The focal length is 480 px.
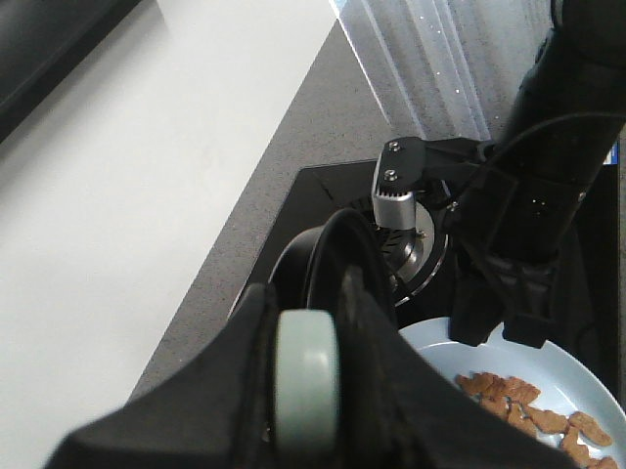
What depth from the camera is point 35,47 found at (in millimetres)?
457

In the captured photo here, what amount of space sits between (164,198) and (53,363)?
0.237 m

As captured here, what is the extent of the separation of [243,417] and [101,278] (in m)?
0.561

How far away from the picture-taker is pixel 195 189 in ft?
2.296

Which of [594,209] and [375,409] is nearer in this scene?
[375,409]

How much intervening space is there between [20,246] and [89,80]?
206 millimetres

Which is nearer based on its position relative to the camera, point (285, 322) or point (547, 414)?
point (285, 322)

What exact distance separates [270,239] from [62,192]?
0.263m

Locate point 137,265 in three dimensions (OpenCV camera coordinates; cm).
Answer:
(-22.4, 6.7, 61.2)

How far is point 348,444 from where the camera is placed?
9.0 centimetres

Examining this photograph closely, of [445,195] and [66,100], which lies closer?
[445,195]

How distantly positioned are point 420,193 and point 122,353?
1.531ft

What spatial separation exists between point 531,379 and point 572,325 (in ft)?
0.305

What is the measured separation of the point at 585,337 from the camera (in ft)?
1.284

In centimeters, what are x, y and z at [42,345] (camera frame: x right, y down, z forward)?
(-28.6, 14.0, 51.0)

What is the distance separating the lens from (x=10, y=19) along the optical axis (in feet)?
1.497

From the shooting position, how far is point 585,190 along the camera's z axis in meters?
0.266

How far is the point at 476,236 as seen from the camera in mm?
291

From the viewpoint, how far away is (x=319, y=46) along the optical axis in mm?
999

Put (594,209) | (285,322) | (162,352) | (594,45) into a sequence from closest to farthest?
(285,322) < (594,45) < (594,209) < (162,352)

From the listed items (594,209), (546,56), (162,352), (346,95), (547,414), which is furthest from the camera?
(346,95)

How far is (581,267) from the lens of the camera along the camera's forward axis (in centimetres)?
43.2

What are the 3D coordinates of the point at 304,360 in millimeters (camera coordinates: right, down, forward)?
(-2, 29, 93)
